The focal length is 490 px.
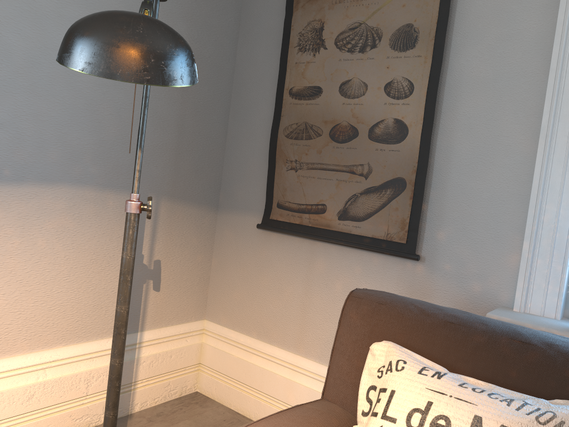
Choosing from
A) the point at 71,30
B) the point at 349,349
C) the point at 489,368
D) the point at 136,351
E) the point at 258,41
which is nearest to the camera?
the point at 71,30

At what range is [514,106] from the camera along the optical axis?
1.67 m

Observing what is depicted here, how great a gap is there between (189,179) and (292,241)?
0.57m

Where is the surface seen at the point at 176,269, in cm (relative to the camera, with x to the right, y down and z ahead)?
(-51, 28, 234)

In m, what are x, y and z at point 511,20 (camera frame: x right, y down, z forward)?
(0.78, -0.65, 1.68)

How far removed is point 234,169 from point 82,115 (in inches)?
31.1

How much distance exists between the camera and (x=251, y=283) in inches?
92.6

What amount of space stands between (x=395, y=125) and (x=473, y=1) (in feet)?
1.66

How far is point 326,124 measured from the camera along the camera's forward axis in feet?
6.81

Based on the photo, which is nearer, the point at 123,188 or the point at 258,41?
the point at 123,188

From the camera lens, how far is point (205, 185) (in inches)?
95.1

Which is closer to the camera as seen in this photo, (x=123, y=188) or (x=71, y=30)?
(x=71, y=30)

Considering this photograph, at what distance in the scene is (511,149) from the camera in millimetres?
1669

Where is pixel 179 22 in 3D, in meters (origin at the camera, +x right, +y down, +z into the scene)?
(-0.46, -0.82, 2.17)

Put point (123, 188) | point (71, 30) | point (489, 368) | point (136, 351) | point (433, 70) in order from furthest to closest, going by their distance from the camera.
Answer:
point (136, 351)
point (123, 188)
point (433, 70)
point (489, 368)
point (71, 30)

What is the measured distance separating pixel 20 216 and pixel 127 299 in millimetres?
809

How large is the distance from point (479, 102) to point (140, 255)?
4.93ft

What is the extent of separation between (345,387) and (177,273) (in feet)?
4.12

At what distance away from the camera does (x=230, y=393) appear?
2.35m

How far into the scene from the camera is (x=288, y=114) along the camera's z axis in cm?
220

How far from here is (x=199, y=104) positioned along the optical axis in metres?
2.31

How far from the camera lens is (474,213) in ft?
5.69

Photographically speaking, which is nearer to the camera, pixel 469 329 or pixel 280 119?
pixel 469 329
